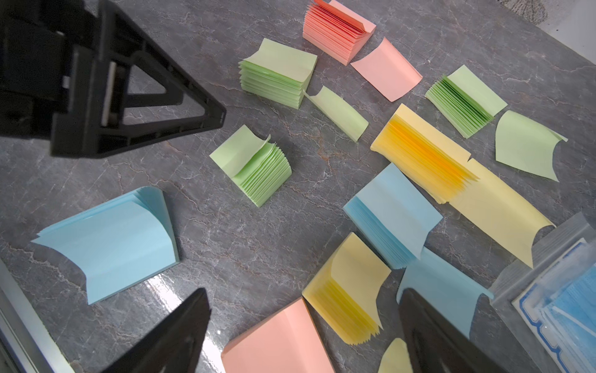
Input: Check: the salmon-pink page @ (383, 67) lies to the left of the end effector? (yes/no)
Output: No.
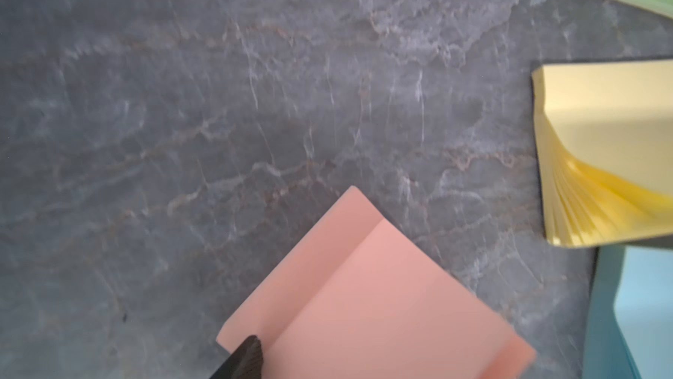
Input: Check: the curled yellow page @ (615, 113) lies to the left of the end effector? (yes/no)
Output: No.
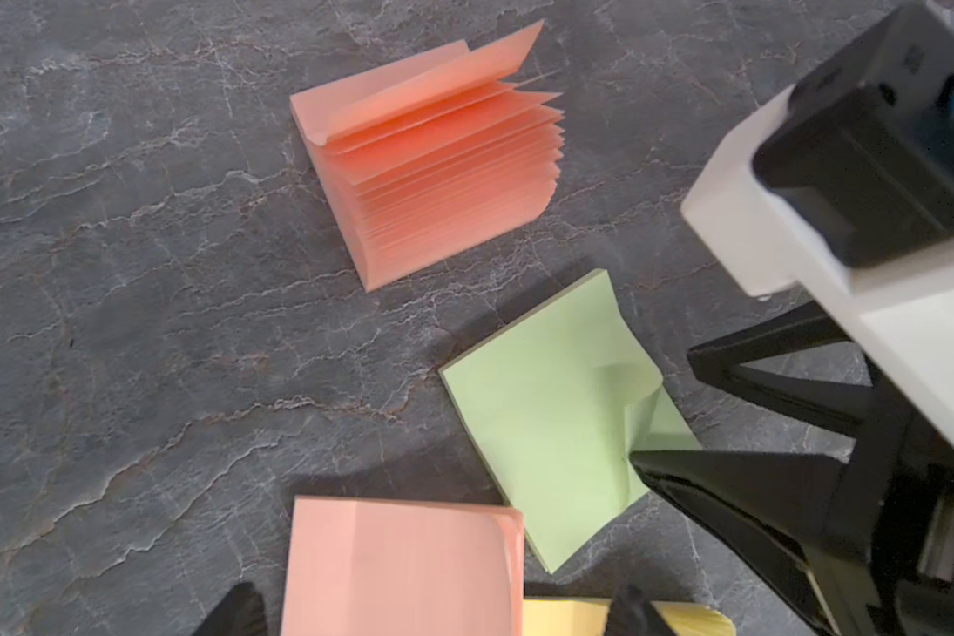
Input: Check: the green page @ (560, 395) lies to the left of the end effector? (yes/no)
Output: No.
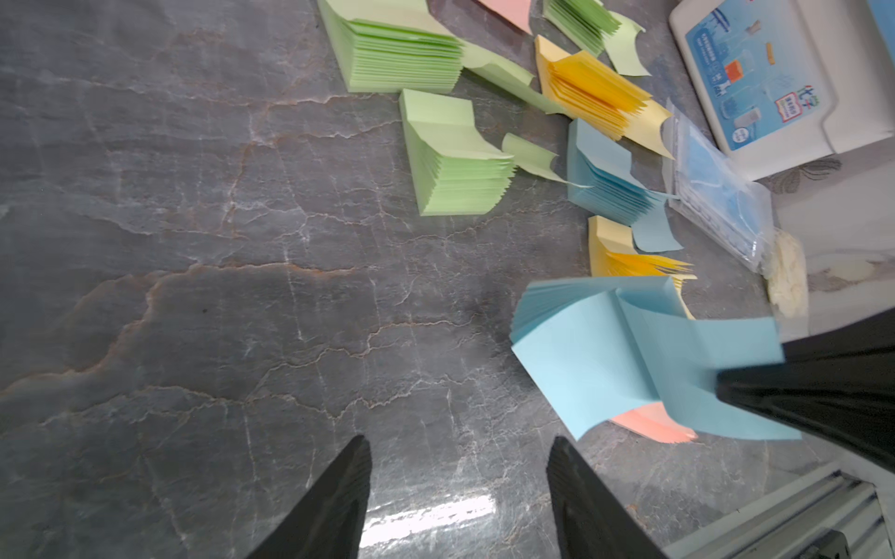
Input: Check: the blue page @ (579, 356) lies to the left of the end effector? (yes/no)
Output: No.
